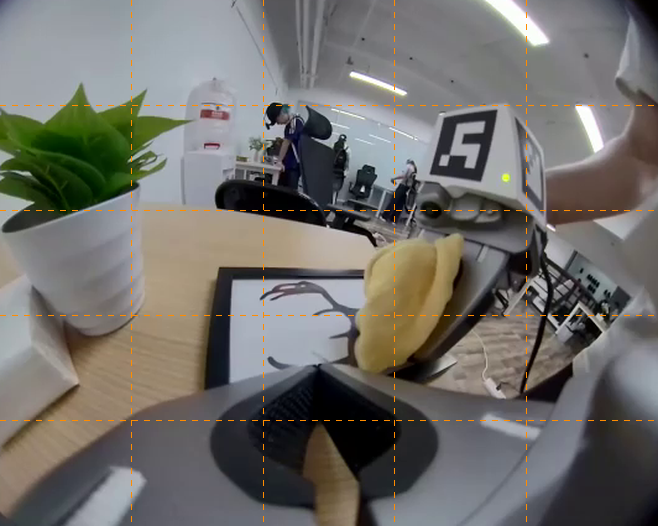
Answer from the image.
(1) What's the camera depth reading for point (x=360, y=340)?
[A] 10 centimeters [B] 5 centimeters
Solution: A
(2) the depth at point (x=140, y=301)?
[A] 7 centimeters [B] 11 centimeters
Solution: B
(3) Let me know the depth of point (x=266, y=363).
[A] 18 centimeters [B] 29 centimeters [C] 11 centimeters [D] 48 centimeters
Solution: C
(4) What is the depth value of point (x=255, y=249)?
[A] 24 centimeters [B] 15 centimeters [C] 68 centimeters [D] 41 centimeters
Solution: A
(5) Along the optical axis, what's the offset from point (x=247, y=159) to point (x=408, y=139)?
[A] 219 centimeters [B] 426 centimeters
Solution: A
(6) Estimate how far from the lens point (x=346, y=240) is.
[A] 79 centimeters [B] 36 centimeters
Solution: B
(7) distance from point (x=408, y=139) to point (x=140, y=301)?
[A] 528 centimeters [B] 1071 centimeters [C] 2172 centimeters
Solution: A
